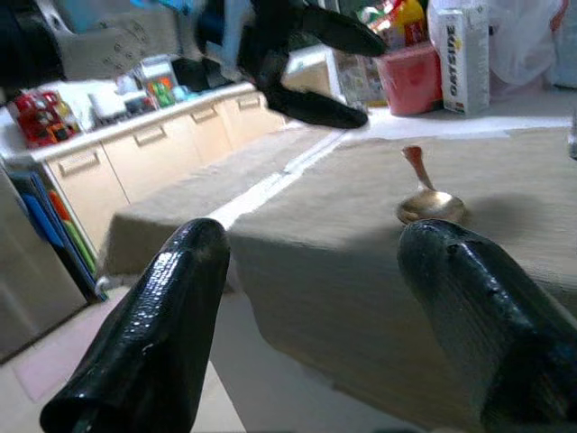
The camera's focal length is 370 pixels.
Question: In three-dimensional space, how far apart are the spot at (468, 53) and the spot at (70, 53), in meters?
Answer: approx 0.395 meters

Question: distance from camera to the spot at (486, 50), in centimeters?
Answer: It's about 41.1 centimeters away.

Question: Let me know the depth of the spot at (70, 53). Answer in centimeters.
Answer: Maybe 24.2 centimeters.

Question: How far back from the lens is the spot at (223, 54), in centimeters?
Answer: It's about 26.2 centimeters away.

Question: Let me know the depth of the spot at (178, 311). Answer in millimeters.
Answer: 64 millimeters.

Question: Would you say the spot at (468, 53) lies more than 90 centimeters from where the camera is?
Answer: No.

